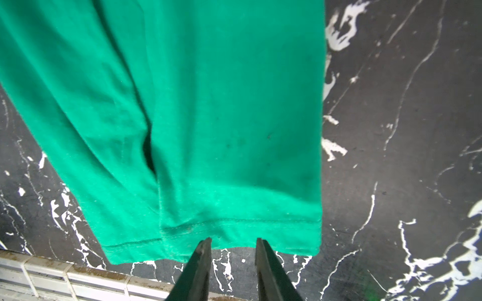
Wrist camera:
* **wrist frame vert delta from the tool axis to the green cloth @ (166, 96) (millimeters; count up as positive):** 70
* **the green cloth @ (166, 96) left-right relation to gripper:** left
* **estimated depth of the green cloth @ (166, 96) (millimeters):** 104
